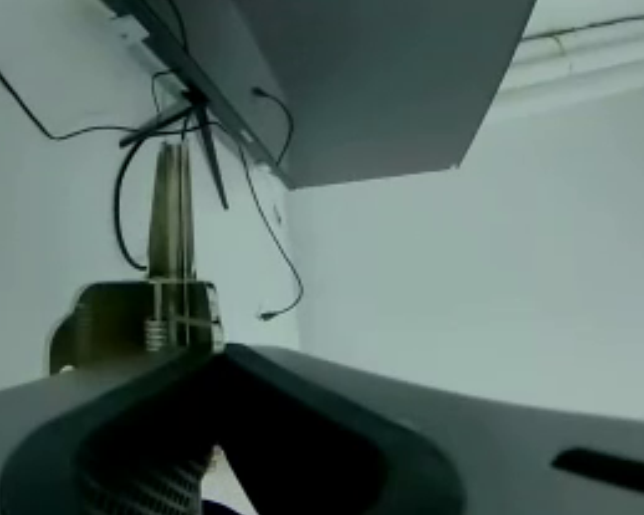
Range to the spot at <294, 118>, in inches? 19.4 in
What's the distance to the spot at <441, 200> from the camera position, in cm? 121.4 cm
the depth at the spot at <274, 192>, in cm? 112.1 cm
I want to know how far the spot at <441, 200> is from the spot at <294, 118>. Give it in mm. 832 mm
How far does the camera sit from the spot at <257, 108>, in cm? 45.4 cm
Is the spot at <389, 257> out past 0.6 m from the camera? Yes
